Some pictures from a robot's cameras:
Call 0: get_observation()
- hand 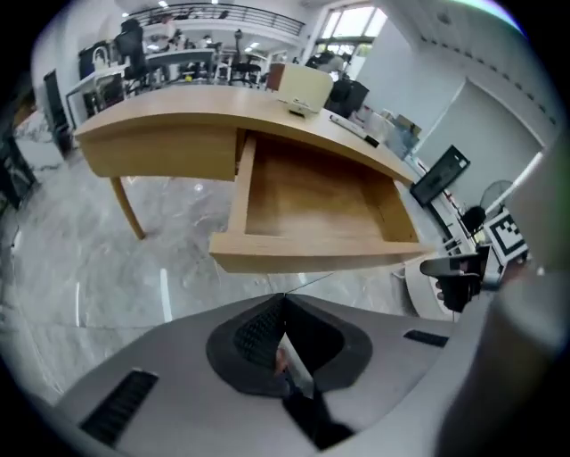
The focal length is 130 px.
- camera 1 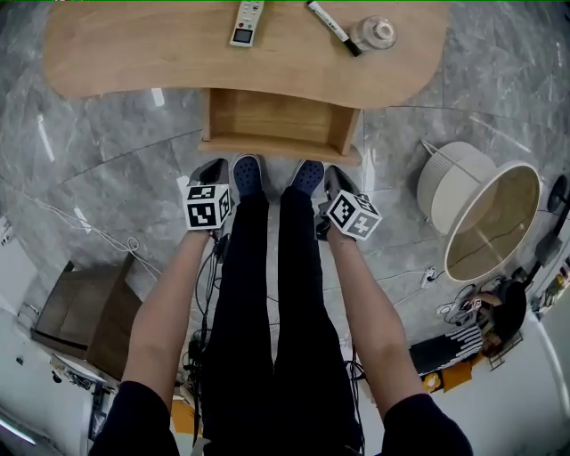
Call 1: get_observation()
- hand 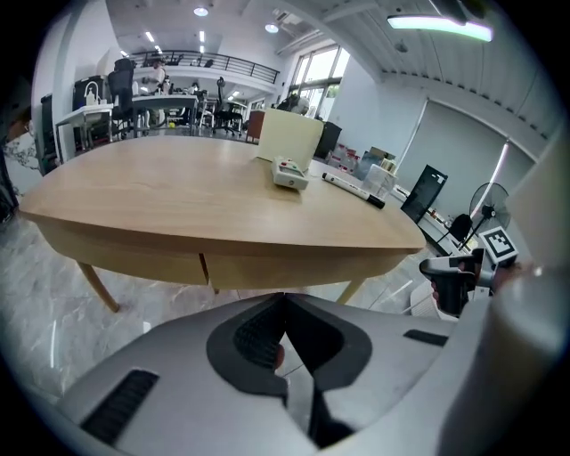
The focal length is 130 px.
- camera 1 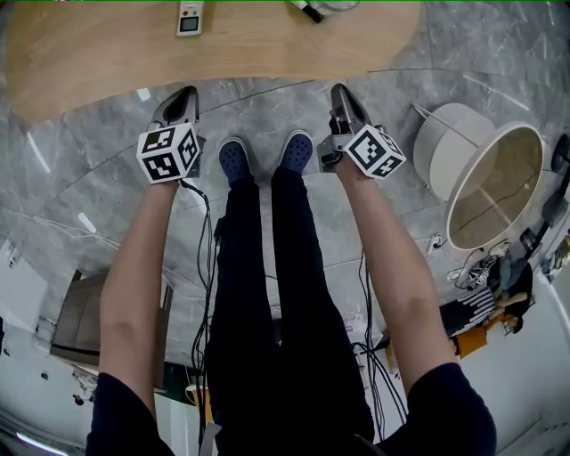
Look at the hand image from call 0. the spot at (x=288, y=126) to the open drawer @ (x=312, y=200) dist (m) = 0.134
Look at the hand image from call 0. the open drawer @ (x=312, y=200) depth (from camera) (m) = 0.245
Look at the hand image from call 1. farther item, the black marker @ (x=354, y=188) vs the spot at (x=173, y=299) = spot at (x=173, y=299)
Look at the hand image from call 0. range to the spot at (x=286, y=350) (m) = 0.371
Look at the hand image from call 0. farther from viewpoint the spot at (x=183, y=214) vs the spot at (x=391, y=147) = spot at (x=391, y=147)
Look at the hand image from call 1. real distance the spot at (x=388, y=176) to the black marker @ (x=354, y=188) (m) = 0.077
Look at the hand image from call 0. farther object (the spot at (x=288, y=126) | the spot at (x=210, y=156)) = spot at (x=210, y=156)
